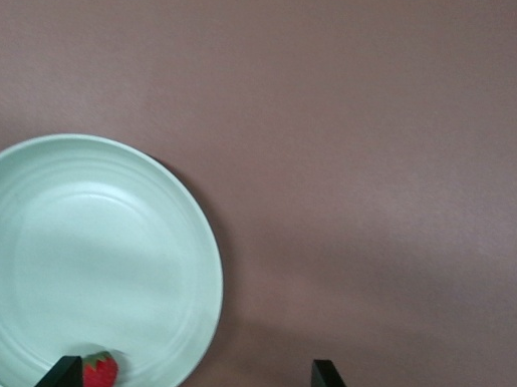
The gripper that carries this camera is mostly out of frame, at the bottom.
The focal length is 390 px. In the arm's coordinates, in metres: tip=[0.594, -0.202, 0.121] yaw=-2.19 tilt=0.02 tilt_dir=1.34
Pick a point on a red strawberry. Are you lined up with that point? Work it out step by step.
Red strawberry: at (99, 365)
Spot straight below the gripper: (210, 310)
Error right in the image: about -0.079 m
Error up in the image: about -0.039 m
Image right, in the arm's axes = (cos(yaw), sin(yaw)) = (cos(-2.19), sin(-2.19)) = (-0.580, -0.814)
Image up, in the arm's axes = (-sin(yaw), cos(yaw)) = (0.814, -0.580)
Move = error right * image right + error up * image up = -0.079 * (-0.580, -0.814) + (-0.039) * (0.814, -0.580) = (0.014, 0.087) m
Target = tip + move = (0.594, -0.202) + (0.014, 0.087) = (0.608, -0.115) m
Distance to move = sqrt(0.014^2 + 0.087^2) = 0.088 m
Lined up (within 0.02 m)? 0.088 >= 0.02, so no
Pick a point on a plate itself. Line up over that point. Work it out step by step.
Plate itself: at (76, 250)
Spot straight below the gripper: (210, 310)
Error right in the image: about -0.098 m
Error up in the image: about 0.041 m
Image right, in the arm's axes = (cos(yaw), sin(yaw)) = (cos(-2.19), sin(-2.19)) = (-0.580, -0.814)
Image up, in the arm's axes = (-sin(yaw), cos(yaw)) = (0.814, -0.580)
Move = error right * image right + error up * image up = -0.098 * (-0.580, -0.814) + 0.041 * (0.814, -0.580) = (0.090, 0.056) m
Target = tip + move = (0.594, -0.202) + (0.090, 0.056) = (0.684, -0.146) m
Distance to move = sqrt(0.090^2 + 0.056^2) = 0.106 m
Lined up to begin with (within 0.02 m)? 0.106 >= 0.02, so no
